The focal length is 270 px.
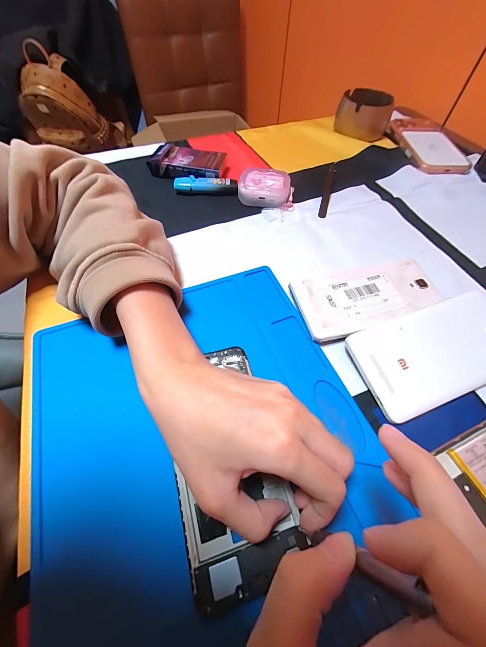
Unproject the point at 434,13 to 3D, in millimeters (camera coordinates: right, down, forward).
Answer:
(261, -423, 364)

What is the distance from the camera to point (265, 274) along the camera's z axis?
27.8 cm

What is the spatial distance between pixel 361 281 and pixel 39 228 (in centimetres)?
30.1

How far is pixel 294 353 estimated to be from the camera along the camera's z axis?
23.4 centimetres

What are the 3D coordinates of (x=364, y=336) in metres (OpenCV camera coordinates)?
(0.103, 0.011, 0.227)

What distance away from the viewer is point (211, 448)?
145 mm

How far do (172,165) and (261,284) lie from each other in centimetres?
23.0

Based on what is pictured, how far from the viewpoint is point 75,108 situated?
2.703 ft

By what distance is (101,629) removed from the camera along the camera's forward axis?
144 millimetres

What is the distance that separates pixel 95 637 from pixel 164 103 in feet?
4.25

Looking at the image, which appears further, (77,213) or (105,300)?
(77,213)

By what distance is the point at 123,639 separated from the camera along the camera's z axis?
14.2 centimetres

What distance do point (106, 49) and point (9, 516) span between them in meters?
1.30

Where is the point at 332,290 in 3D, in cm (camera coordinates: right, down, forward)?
(8.6, -3.1, 25.5)

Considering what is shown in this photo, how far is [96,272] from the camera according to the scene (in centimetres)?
20.0

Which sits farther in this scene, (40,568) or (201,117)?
(201,117)

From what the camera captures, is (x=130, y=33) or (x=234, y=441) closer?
(x=234, y=441)

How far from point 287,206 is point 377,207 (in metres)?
0.12

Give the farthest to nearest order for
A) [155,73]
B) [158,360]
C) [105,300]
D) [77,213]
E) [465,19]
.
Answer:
[155,73] → [465,19] → [77,213] → [105,300] → [158,360]

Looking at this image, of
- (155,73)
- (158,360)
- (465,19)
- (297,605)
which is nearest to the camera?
(297,605)

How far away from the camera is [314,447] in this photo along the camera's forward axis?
0.14m

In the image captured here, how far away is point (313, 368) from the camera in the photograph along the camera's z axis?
226mm

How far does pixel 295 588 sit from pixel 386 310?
0.714 feet
